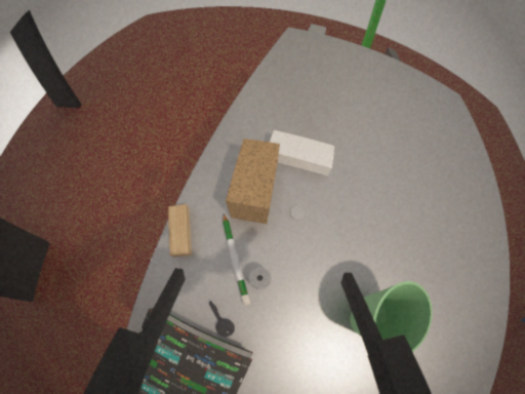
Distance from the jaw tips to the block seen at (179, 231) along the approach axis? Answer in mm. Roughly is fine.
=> 124 mm
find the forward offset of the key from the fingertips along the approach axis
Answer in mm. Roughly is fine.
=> 55 mm
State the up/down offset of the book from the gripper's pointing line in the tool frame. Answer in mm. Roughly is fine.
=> down by 144 mm
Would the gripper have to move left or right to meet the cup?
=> right
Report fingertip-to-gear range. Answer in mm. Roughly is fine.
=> 118 mm
